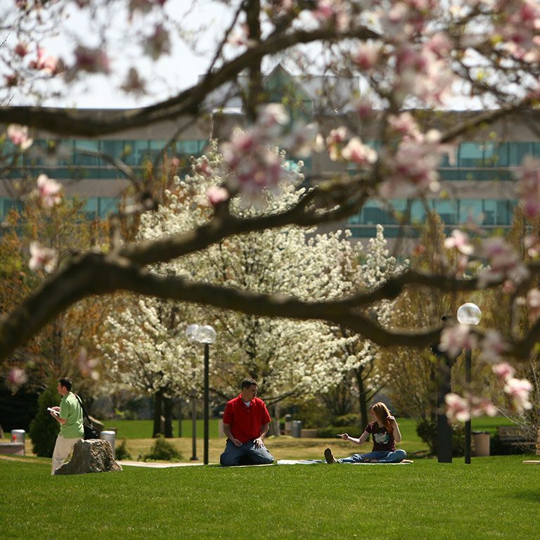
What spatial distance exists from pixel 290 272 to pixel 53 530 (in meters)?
16.9

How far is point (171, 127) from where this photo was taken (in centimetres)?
4341

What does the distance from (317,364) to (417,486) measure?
1455cm

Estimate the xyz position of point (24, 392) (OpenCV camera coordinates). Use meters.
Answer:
(-9.82, 4.92, 39.94)

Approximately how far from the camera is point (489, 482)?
1252 cm

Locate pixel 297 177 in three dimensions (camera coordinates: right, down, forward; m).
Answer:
(0.66, -2.19, 23.61)

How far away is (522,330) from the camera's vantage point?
24656 millimetres

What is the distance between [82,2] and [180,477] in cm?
897

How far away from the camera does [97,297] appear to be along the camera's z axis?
86.0 ft

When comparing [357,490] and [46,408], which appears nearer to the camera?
[357,490]

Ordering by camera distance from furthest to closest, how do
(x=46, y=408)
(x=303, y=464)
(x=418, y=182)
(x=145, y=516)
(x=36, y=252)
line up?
(x=46, y=408) > (x=303, y=464) > (x=145, y=516) > (x=36, y=252) > (x=418, y=182)

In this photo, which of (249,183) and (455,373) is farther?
(455,373)

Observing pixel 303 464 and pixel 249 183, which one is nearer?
pixel 249 183

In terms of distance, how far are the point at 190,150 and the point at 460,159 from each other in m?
13.8

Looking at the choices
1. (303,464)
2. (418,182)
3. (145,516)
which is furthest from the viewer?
(303,464)

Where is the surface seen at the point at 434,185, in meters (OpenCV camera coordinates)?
(0.71, -0.36, 4.32)

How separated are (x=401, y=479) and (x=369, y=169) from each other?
890 centimetres

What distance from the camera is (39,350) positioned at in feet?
99.4

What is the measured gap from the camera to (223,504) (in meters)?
10.9

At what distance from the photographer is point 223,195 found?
17.6 ft

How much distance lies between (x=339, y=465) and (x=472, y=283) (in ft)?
34.1

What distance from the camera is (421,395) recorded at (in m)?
29.6

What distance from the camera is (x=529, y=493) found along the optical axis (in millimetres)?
11633
